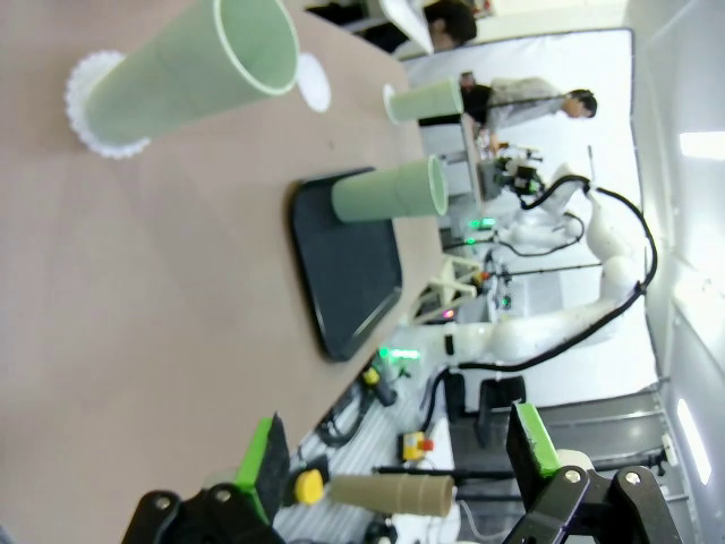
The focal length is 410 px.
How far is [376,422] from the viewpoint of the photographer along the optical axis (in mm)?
1049

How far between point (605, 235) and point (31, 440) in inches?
48.44

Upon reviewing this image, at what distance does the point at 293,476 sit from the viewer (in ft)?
2.264

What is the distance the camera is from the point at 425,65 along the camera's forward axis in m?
2.785

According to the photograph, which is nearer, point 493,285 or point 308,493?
point 308,493

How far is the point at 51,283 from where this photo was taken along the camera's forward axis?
233mm

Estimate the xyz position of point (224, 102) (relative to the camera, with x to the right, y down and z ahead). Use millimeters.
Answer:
(-86, -110, 233)

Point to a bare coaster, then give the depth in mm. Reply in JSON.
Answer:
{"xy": [314, 83], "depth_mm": 602}

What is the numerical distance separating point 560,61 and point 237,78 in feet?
10.236

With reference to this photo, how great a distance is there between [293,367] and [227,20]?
388 millimetres

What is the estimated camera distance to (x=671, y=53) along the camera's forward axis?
7.858 ft

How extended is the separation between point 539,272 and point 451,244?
2.424ft

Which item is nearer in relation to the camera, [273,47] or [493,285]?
[273,47]

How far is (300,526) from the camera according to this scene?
2.249ft

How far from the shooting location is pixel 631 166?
3.130 m

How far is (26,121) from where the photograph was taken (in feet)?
0.686

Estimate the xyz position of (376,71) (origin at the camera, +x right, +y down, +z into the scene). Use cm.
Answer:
(3.2, -47.1, 86.2)
